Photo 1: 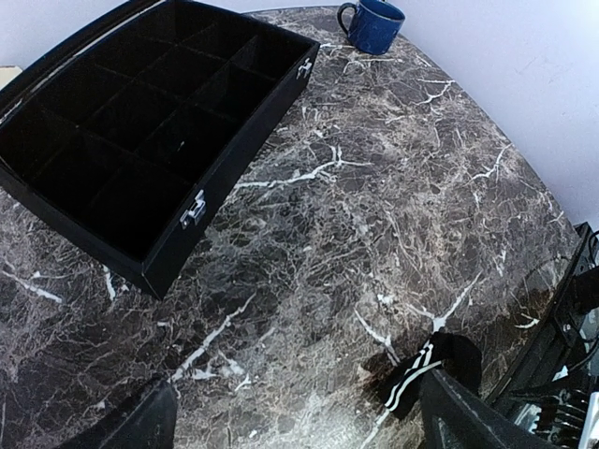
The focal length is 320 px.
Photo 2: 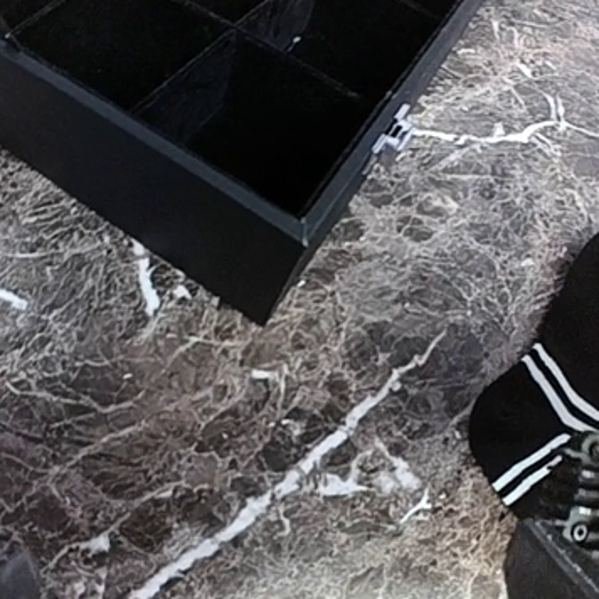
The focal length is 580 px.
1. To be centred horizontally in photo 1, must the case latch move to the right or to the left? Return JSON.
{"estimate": "right"}
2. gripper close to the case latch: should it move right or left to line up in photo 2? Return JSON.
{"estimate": "right"}
